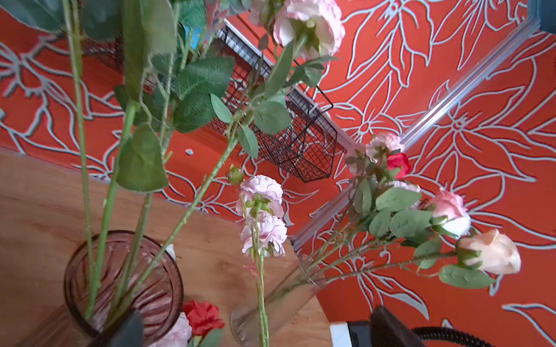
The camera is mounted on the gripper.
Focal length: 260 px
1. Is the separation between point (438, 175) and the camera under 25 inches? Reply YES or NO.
NO
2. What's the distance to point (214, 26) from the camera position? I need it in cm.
26.1 centimetres
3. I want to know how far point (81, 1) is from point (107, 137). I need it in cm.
42.1 centimetres
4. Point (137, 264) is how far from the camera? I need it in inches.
9.4 inches
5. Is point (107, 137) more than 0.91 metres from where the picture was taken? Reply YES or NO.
NO
